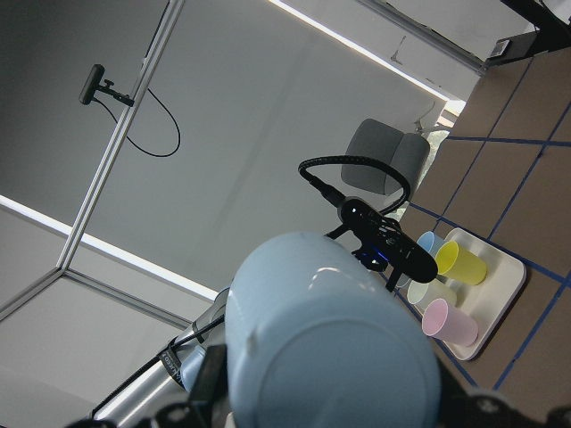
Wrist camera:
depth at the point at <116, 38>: 2.224 meters
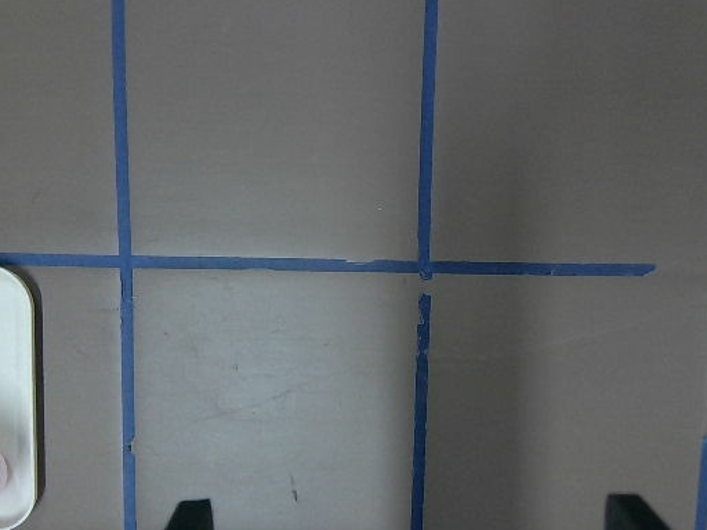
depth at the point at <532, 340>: 0.524 meters
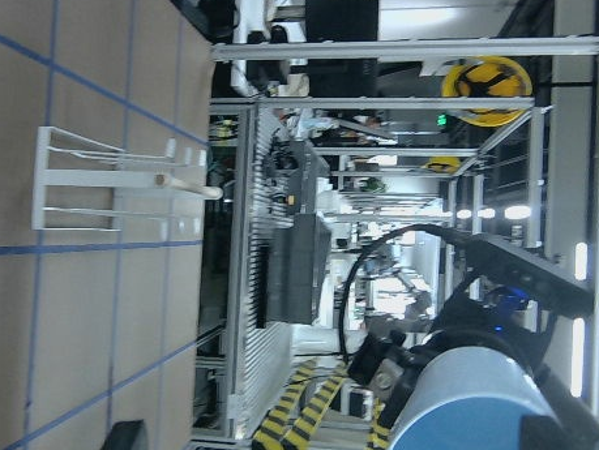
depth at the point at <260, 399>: 2.360 meters
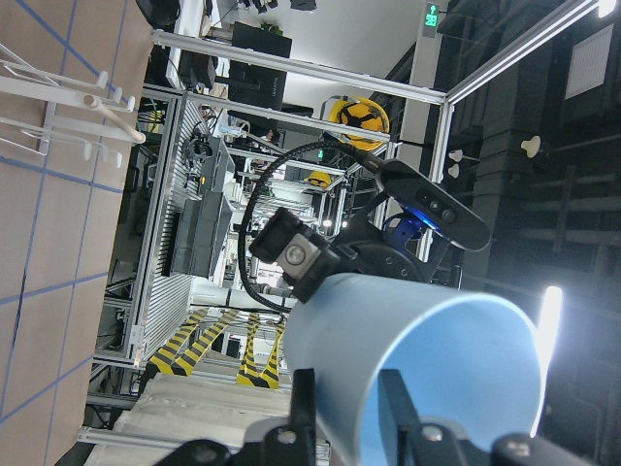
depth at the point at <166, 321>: 2.384 meters
